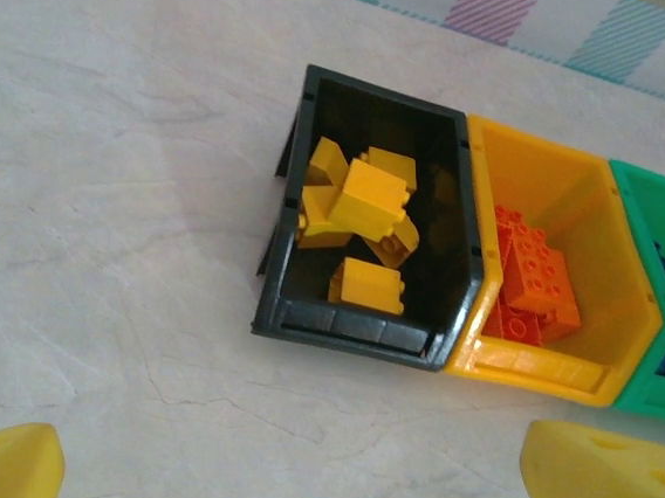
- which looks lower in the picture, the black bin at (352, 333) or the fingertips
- In the picture, the fingertips appear lower than the black bin at (352, 333).
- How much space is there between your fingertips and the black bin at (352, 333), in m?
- Looks like 0.179 m.
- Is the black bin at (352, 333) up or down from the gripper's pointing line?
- To aim directly at the black bin at (352, 333), the end effector must shift, in its own frame, down.
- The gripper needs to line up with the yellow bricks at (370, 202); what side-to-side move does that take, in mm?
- Roughly 51 mm to the right for the yellow bricks at (370, 202).
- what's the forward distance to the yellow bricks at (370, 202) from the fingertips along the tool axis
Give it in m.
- About 0.205 m, forward only.
